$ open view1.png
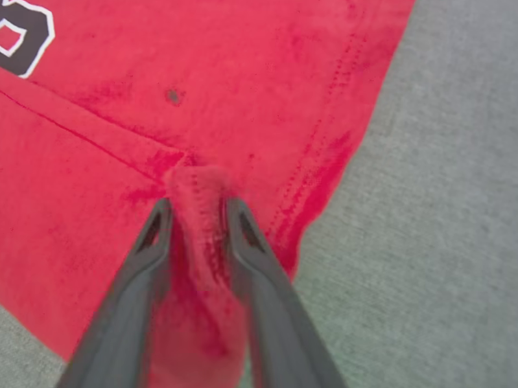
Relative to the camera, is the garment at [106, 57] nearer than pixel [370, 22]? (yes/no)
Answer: Yes.
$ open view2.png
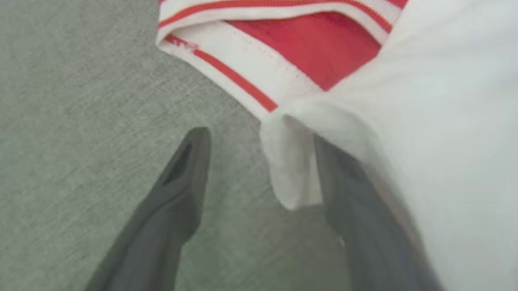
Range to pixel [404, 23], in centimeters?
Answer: 10.6 cm.
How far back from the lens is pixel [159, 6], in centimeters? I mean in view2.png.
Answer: 14.1 cm.
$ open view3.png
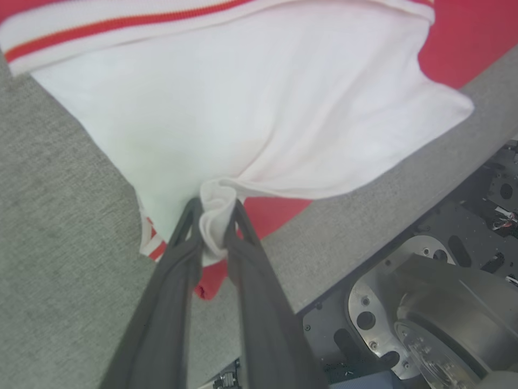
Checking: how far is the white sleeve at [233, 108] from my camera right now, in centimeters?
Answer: 12.7 cm.
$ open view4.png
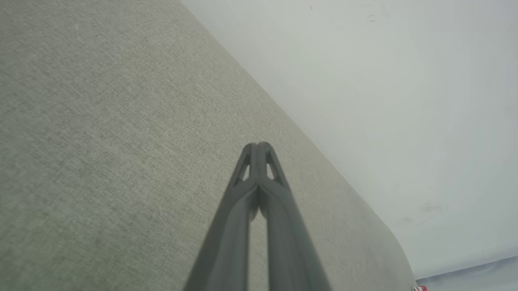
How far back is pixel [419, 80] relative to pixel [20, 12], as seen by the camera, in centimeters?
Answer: 40.3 cm.
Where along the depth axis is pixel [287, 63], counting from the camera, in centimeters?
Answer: 60.8 cm.
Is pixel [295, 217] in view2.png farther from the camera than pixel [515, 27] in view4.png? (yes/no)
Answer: No.
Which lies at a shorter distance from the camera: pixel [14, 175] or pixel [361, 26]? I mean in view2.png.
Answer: Pixel [361, 26].
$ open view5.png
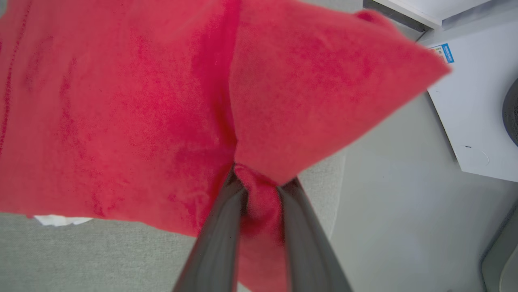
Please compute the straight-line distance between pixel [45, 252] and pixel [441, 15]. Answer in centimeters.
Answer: 100.1 cm.
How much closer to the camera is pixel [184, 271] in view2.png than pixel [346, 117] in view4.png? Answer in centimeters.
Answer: 55.6 cm.
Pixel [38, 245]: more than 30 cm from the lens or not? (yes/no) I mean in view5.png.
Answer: No.
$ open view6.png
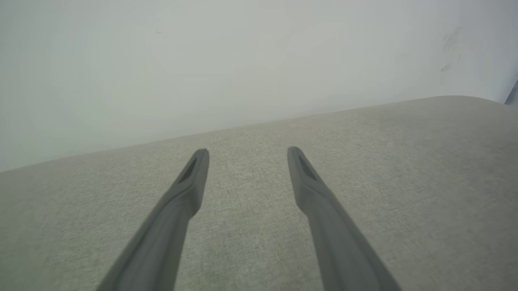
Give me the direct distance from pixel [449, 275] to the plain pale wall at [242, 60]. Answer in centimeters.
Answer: 47.0 cm.
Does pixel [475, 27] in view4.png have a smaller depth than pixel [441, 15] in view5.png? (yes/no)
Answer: Yes.
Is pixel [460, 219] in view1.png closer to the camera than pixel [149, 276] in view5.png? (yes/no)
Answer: Yes.
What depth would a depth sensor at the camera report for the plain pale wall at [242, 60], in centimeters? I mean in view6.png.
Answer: 46.6 cm.
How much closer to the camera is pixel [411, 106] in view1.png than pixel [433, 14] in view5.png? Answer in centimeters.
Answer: 45.1 cm.
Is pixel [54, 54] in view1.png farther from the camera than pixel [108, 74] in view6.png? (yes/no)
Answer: No.
